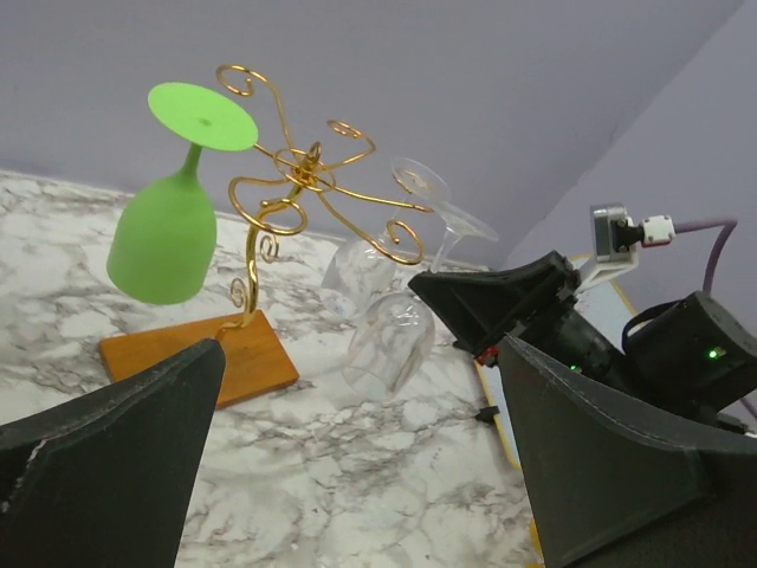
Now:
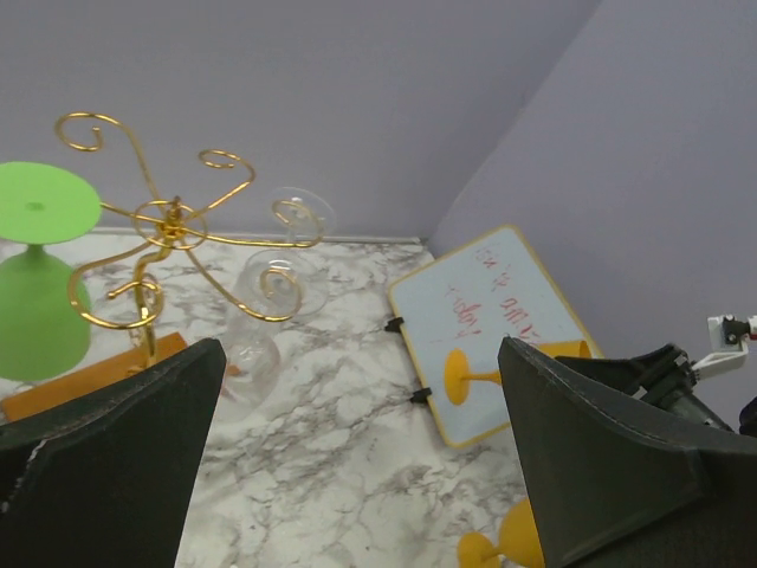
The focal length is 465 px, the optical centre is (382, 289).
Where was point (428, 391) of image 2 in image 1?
[496, 409]
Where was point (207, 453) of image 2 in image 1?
[276, 430]
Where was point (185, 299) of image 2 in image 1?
[268, 283]
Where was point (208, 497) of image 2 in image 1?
[275, 471]
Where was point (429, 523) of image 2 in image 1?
[491, 545]
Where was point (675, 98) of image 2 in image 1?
out of view
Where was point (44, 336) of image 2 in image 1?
[176, 256]
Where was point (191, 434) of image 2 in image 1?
on the gripper
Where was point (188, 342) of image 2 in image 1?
[268, 322]
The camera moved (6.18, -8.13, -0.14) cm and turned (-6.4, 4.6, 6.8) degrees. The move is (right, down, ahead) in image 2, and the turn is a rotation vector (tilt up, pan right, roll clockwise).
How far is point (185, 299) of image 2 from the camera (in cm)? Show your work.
Match in image 1: (268, 283)
Lens distortion: small
With the camera's turn undone = (268, 283) rotated by (6.4, -4.6, -6.8) degrees = (224, 246)
Disparity in y = 246 - 299 = -53 px
Pixels from centre = 246 - 289 = -43 px
Depth = (focal length * move down - pixels from centre * move ahead) / disparity = (465 * (-8.13) - (-43) * (-0.14)) / (-53) = (-3780.45 - 6.02) / (-53) = -3786.47 / (-53) = 71.4 cm
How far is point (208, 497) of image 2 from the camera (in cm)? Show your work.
Match in image 1: (275, 471)
Lens distortion: small
With the camera's turn undone = (275, 471) rotated by (6.4, -4.6, -6.8) degrees = (259, 430)
Disparity in y = 430 - 497 = -67 px
Pixels from centre = 430 - 289 = 141 px
Depth = (focal length * move down - pixels from centre * move ahead) / disparity = (465 * (-8.13) - 141 * (-0.14)) / (-67) = (-3780.45 - (-19.74)) / (-67) = -3760.71 / (-67) = 56.1 cm
